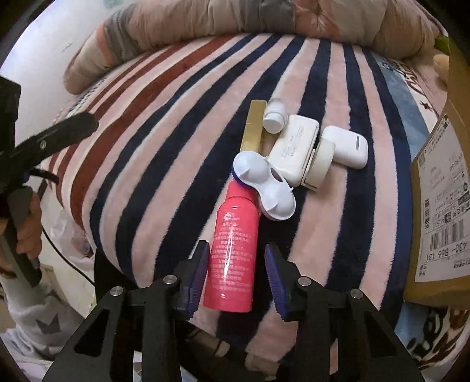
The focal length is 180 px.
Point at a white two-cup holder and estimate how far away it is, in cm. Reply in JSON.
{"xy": [264, 185], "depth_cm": 13.0}
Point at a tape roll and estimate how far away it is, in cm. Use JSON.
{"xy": [322, 159], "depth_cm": 11.9}
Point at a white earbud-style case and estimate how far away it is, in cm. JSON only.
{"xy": [348, 145], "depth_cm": 14.3}
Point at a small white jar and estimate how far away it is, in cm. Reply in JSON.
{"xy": [275, 117], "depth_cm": 15.4}
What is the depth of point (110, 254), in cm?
16.3
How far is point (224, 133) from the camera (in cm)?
19.3
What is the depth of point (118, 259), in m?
0.159
